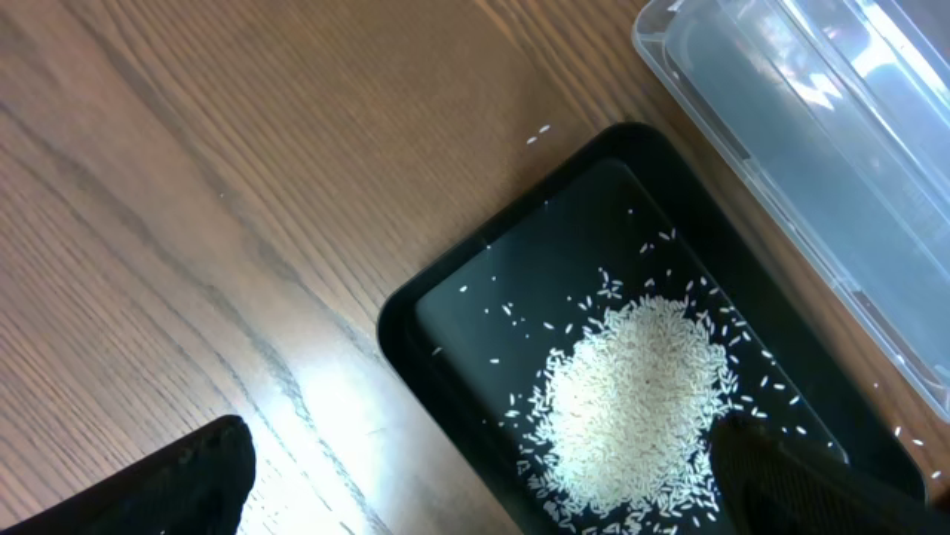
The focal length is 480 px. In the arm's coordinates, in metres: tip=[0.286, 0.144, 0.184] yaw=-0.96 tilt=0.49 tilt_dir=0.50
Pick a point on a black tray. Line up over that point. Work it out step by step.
Black tray: pixel (625, 193)
Going straight down, the gripper lands at: (457, 336)
Error right in the image: about 0.101 m
Error up in the image: about 0.087 m
Image right, in the arm's axes = (cos(yaw), sin(yaw)) = (cos(-0.96), sin(-0.96)) = (0.574, -0.819)
Image up, in the arm's axes = (-sin(yaw), cos(yaw)) = (0.819, 0.574)
Move = error right * image right + error up * image up = 0.101 * (0.574, -0.819) + 0.087 * (0.819, 0.574) = (0.129, -0.033) m
Goal = tip + move = (0.286, 0.144) + (0.129, -0.033) = (0.415, 0.111) m
Length of the move = sqrt(0.129^2 + (-0.033)^2) = 0.133 m
Lined up before moving (within 0.02 m)? 0.133 >= 0.02, so no
